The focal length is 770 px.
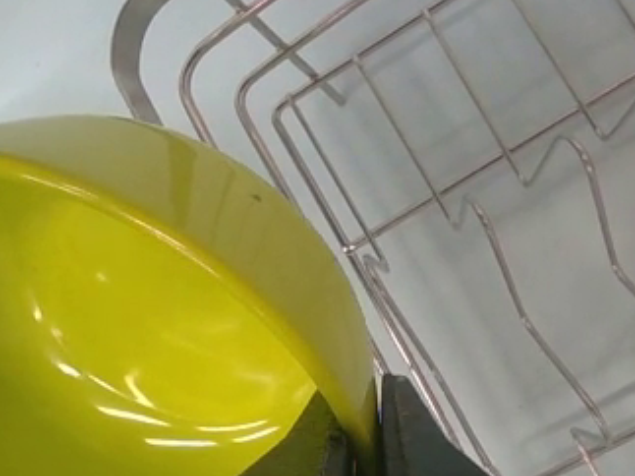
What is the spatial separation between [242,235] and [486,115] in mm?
209

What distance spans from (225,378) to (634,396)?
0.18 metres

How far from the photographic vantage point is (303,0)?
13.24 inches

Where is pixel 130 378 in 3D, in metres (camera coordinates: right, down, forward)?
(-0.044, 0.033, 0.183)

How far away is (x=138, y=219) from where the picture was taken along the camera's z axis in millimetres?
104

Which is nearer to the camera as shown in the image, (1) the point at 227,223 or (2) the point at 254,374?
(1) the point at 227,223

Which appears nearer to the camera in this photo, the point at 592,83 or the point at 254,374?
the point at 254,374

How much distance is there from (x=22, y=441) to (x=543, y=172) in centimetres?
21.1

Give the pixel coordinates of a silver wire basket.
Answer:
[622,179]

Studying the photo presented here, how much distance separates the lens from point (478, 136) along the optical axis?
0.31m

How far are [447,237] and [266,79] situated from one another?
0.10 metres

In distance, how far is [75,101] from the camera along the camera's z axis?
1.209 ft

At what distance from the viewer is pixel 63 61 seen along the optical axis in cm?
37.1

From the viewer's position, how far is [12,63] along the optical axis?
38.0 cm

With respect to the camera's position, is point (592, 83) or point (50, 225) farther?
point (592, 83)

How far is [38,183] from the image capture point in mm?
107

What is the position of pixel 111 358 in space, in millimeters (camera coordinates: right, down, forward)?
(-48, 28, 182)

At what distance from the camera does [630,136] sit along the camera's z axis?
11.41 inches
